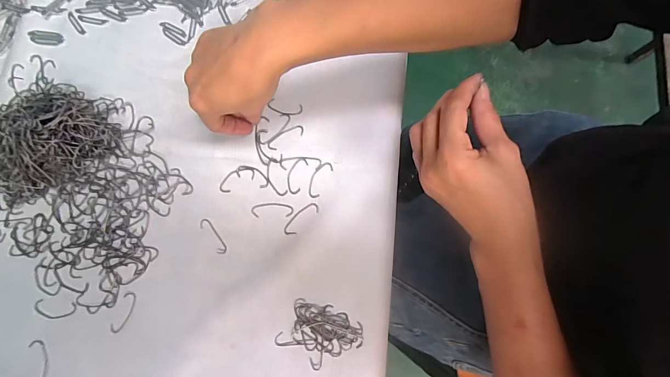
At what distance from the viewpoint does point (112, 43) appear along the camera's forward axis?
1.254 ft

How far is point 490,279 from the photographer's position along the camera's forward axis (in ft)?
0.844

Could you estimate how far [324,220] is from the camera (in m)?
0.348

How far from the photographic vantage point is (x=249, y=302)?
1.078 ft

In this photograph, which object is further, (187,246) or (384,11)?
(187,246)

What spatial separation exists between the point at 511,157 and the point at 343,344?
8.39 inches

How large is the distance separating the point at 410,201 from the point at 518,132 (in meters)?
0.172

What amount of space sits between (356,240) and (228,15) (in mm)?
287

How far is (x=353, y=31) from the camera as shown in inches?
9.52

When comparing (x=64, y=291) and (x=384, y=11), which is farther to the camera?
(x=64, y=291)

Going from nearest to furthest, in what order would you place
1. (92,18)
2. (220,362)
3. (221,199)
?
1. (220,362)
2. (221,199)
3. (92,18)

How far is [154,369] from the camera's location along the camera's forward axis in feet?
1.033

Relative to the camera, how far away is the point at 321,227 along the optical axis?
0.347m

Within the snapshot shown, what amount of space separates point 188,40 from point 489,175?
0.339m

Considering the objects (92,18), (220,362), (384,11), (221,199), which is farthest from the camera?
(92,18)

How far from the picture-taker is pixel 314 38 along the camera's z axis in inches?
9.52

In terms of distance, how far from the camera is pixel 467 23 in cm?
24.9

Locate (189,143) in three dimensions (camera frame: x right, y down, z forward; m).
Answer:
(-0.149, -0.046, 0.360)

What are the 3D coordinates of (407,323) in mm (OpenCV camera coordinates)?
(87, 162, 424)

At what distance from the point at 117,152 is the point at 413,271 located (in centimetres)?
33.9

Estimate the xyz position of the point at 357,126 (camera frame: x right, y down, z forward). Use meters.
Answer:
(0.023, -0.064, 0.364)

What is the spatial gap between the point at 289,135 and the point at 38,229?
10.18 inches

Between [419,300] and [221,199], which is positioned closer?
[221,199]
